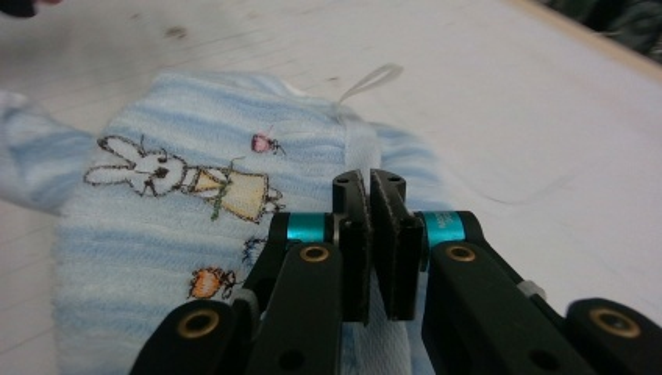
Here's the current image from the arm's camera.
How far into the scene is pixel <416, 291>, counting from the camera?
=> Roughly 8.3 cm.
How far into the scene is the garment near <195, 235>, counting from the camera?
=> Roughly 16.7 cm.
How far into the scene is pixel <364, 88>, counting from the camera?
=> Roughly 26.6 cm.
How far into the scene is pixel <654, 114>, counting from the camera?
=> Roughly 25.9 cm.
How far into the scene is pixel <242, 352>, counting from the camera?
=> Roughly 5.8 cm.
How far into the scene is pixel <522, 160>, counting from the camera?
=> Roughly 22.4 cm.
